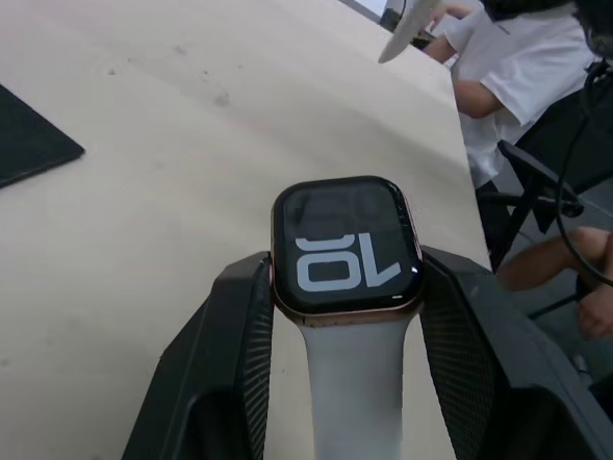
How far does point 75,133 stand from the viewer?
18.4 cm

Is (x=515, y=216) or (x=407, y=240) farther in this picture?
(x=515, y=216)

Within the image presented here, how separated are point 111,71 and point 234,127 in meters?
0.07

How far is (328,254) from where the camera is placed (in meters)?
0.09

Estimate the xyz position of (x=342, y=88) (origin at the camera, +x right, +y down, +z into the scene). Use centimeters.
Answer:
(3.2, -12.4, 35.5)

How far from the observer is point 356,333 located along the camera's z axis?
0.283ft

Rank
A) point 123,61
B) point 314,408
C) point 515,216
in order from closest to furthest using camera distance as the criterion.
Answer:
point 314,408 < point 123,61 < point 515,216

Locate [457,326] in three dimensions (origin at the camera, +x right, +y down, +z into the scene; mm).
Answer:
(26, 17, 71)

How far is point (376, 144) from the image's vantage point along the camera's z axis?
0.32 m

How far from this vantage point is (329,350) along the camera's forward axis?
0.09 meters

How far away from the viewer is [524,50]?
34.78 inches

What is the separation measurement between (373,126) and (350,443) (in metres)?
0.28

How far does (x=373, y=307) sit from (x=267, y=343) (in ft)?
0.07

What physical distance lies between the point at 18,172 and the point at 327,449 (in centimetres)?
15.2

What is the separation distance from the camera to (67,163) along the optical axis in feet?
0.57

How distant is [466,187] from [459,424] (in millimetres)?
304

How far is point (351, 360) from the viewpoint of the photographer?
0.281 feet

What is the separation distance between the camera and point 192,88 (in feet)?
0.81

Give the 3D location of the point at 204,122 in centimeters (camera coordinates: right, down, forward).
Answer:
(-5.8, -6.1, 23.3)

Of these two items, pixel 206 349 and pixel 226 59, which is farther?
pixel 226 59

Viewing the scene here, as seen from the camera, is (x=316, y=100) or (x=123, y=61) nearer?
(x=123, y=61)

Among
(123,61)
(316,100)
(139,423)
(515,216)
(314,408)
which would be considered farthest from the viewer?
(515,216)
